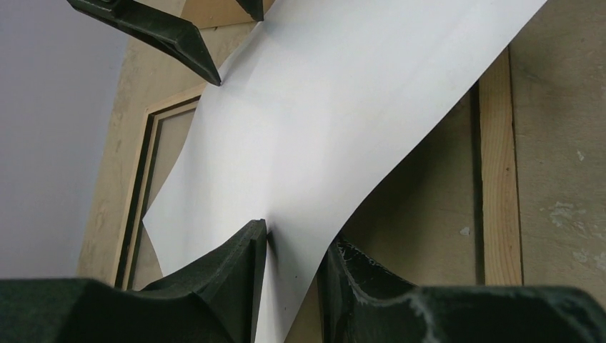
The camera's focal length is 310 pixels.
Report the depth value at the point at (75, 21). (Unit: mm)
573 mm
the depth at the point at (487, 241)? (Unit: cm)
15.9 cm
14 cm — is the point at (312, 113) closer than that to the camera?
no
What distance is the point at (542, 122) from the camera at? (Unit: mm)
166 mm
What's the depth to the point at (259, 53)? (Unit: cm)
25.1 cm
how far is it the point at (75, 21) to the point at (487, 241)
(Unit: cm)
74.8 cm
